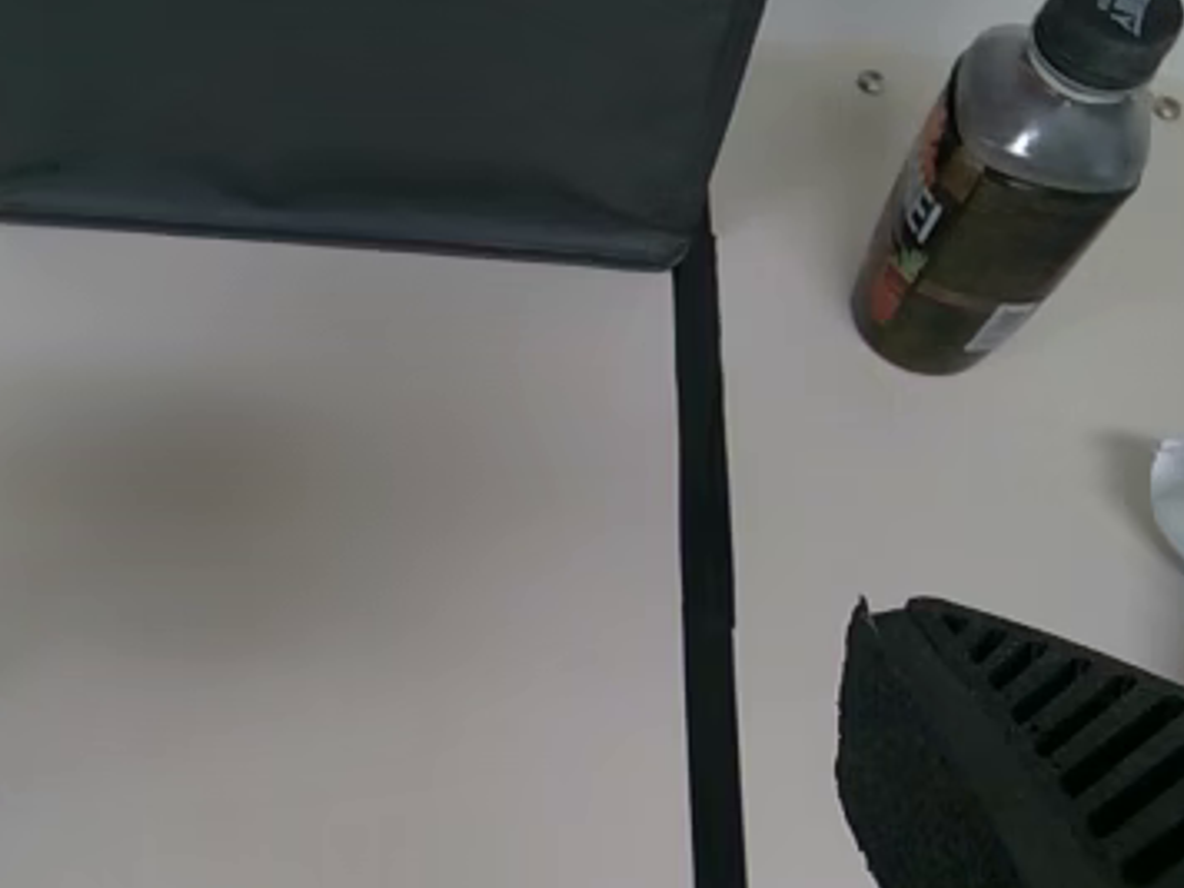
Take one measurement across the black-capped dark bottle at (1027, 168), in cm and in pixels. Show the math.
Actual size ≈ 6.8 cm
Endpoints: (928, 117), (1111, 212)
Size in the image = √((1111 - 928)² + (212 - 117)²) = 206 px
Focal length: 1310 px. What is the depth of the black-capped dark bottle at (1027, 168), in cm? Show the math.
Depth = focal length · actual size / size in the image = 1310 · 6.8 / 206 = 43.2 cm
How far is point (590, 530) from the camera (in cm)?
48.7
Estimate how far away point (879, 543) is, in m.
0.493
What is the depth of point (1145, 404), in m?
0.531
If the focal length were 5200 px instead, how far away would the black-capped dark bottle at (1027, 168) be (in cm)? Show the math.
Depth = focal length · actual size / size in the image = 5200 · 6.8 / 206 = 171.7 cm
